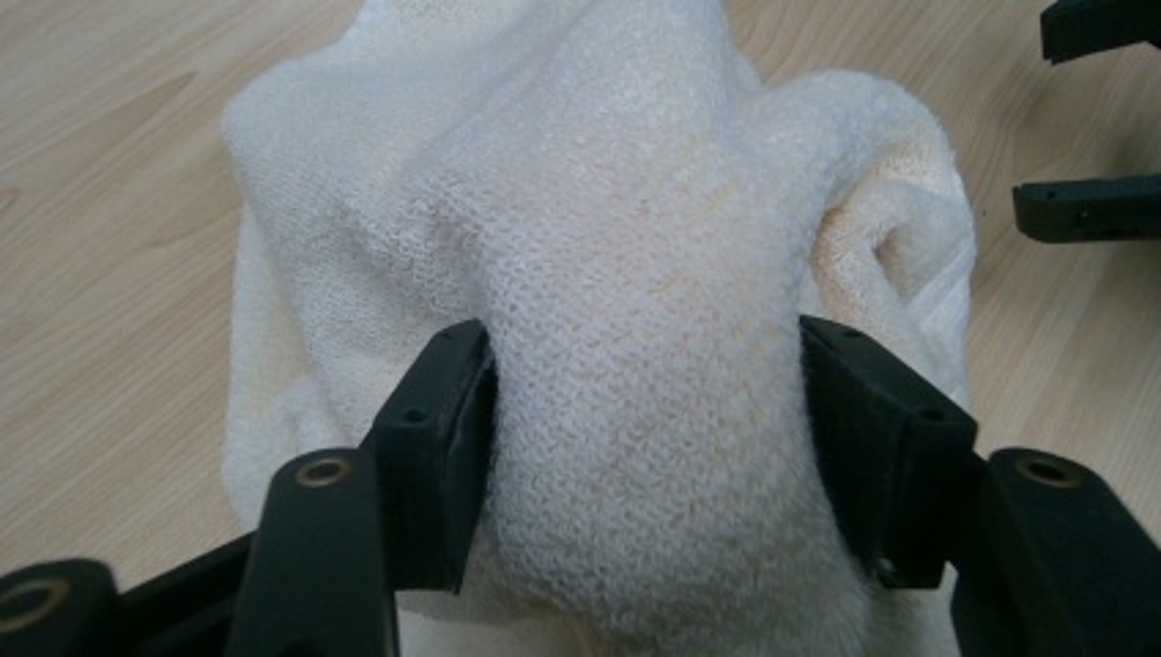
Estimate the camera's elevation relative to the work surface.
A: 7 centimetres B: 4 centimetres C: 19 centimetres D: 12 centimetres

C

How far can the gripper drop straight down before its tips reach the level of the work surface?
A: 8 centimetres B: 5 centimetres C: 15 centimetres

A

